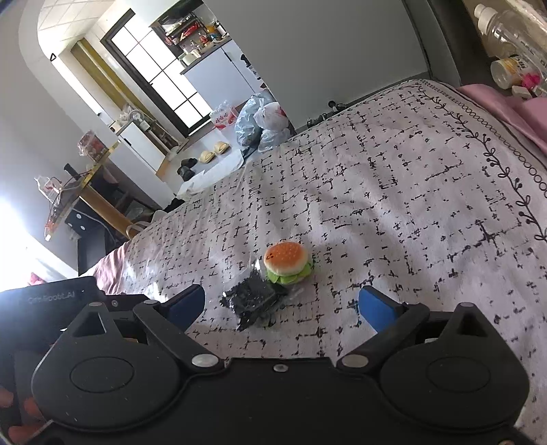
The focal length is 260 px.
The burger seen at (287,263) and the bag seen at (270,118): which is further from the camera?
bag
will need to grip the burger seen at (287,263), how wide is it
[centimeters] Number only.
4.8
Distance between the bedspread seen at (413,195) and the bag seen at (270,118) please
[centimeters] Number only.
128.3
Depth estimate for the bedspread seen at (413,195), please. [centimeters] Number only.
25.7
